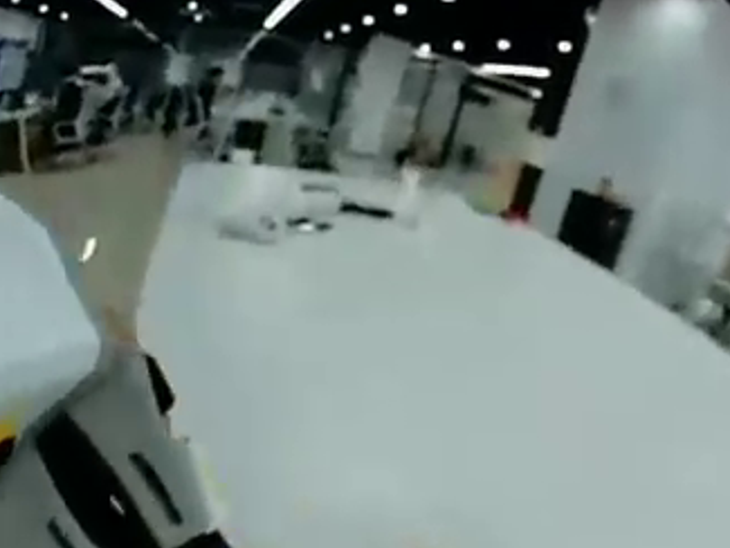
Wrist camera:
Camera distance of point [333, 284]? 65.5 centimeters
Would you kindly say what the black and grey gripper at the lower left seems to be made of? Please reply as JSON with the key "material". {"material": "plastic or metal"}
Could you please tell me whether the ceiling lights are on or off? They are on.
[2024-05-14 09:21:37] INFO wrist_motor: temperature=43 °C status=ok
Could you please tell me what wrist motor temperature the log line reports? The log line reports a wrist motor temperature of 43 °C.
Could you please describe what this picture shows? This blurry, tilted picture shows a large white tabletop with a few small items at its far end, part of a gripper at the lower left, and a workspace with furniture and bright ceiling lights in the background.
